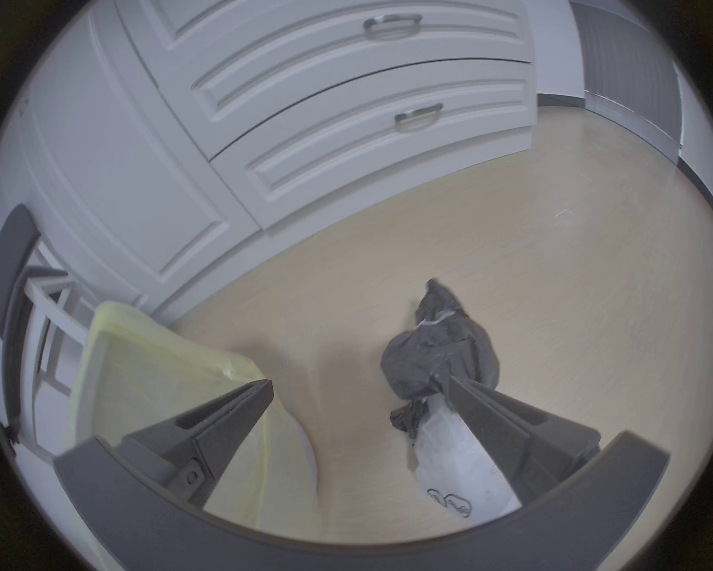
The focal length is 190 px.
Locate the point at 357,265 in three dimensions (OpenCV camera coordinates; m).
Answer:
(0.002, -0.037, 0.348)

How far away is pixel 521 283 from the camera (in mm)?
216

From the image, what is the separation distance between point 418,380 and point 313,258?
13.59 inches

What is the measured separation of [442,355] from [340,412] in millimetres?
168

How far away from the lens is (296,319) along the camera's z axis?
0.330 m

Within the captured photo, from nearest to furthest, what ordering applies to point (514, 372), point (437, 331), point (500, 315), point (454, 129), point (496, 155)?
point (437, 331), point (514, 372), point (500, 315), point (454, 129), point (496, 155)

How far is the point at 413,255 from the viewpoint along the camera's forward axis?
12.39 inches

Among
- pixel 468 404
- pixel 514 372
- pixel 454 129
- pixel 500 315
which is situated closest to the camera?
pixel 468 404

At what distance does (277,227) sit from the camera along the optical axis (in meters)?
0.415

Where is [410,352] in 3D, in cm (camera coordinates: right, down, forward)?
(3.9, 4.9, 13.2)

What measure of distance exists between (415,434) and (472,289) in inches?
7.67

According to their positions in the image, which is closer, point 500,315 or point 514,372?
point 514,372

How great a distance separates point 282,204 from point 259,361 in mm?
312

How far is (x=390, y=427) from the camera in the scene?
18.8 cm

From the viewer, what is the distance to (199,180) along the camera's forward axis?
0.277 m

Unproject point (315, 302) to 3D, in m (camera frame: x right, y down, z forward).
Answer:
(-0.073, 0.030, 0.336)

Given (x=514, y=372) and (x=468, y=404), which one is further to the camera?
(x=514, y=372)

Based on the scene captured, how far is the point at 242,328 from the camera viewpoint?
0.370m

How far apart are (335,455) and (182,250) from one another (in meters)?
0.525

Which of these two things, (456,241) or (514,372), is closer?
(514,372)

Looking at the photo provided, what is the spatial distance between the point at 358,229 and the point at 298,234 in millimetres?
149

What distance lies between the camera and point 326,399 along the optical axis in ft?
0.766

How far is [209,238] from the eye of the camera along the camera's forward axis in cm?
37.0
